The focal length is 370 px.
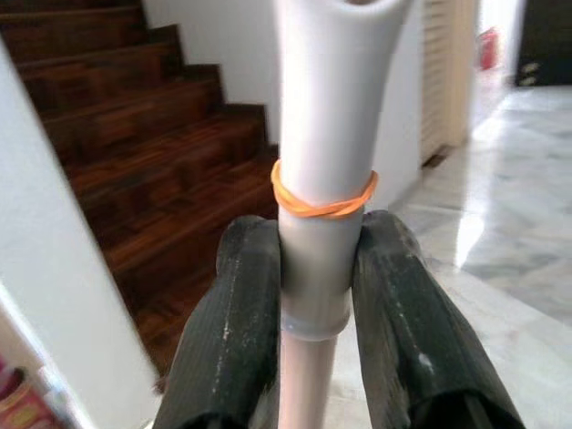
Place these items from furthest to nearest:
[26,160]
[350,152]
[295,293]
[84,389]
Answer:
[84,389], [26,160], [295,293], [350,152]

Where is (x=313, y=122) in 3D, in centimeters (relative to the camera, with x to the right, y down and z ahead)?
(0.5, -1.7, 6.7)

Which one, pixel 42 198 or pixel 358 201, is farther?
pixel 42 198

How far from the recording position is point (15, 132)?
520 millimetres

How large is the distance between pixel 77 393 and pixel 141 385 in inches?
4.98

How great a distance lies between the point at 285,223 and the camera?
0.266 ft

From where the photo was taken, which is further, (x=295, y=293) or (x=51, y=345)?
(x=51, y=345)

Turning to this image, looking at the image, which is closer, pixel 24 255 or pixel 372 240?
pixel 372 240

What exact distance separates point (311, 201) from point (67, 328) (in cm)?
70.3

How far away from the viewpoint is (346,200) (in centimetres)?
7.6

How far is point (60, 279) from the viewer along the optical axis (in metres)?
0.610

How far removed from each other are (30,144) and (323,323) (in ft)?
1.952

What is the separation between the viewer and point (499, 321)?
3.318ft

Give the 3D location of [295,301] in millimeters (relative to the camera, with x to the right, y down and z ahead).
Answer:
(2, 22, 93)

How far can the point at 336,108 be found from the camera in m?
0.066

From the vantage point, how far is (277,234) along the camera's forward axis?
0.087 meters

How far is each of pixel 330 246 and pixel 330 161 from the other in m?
0.020

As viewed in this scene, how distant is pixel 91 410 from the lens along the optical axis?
0.705m

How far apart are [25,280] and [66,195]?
143 mm

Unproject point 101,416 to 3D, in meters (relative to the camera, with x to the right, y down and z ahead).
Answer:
(-0.358, 0.392, 0.722)

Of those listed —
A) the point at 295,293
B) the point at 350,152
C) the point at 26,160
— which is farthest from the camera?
the point at 26,160

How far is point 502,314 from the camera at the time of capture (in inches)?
40.69
